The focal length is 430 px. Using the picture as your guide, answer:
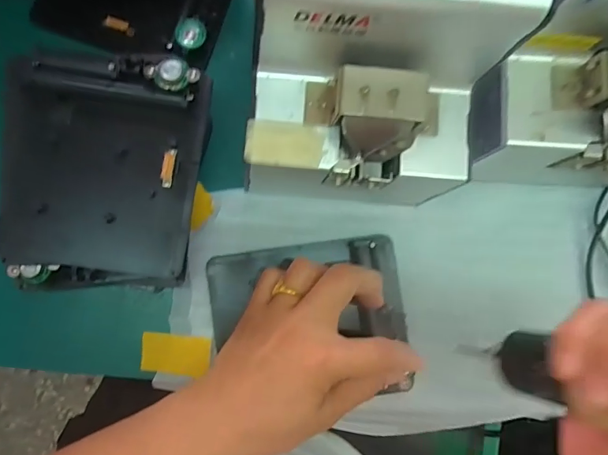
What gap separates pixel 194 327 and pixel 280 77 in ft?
0.57

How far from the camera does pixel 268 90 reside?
0.24 metres

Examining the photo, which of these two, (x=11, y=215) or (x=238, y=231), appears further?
(x=238, y=231)

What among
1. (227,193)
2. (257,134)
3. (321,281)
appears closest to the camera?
(257,134)

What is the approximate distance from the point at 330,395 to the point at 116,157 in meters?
0.19

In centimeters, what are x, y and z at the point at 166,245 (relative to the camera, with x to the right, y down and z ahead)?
(-8.4, 1.1, 25.5)

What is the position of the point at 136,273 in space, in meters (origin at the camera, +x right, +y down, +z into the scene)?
(-0.104, 0.028, 0.255)

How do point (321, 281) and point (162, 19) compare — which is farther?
point (162, 19)

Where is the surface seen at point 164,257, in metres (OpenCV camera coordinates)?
(-0.086, 0.018, 0.254)

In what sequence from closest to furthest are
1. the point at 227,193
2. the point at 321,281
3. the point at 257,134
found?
the point at 257,134
the point at 321,281
the point at 227,193

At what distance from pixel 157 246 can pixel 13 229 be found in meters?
0.09

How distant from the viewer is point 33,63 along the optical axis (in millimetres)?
242

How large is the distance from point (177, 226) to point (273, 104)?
0.299ft

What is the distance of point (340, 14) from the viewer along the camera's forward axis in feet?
0.65

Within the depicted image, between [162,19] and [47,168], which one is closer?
[47,168]

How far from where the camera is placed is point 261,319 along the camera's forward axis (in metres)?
0.27

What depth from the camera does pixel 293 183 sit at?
31.3 cm

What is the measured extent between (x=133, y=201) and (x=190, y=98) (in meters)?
0.07

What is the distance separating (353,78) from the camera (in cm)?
22.4

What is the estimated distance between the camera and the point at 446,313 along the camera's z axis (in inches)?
12.84

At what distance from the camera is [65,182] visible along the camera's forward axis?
0.25 metres

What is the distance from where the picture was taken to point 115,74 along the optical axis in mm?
251

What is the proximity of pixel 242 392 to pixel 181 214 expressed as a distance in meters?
0.11
